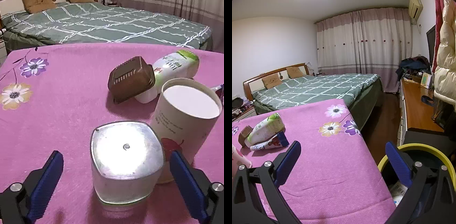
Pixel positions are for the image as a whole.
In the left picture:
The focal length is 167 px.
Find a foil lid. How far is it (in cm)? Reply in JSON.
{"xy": [126, 163], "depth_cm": 9.5}
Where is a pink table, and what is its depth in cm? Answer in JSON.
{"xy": [34, 136], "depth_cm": 19.0}
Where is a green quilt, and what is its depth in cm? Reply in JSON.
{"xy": [104, 22], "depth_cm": 139.5}
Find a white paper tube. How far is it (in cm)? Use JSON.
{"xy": [185, 122], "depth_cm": 10.9}
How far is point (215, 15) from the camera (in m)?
2.04
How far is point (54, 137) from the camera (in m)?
0.19
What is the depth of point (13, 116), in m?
0.21
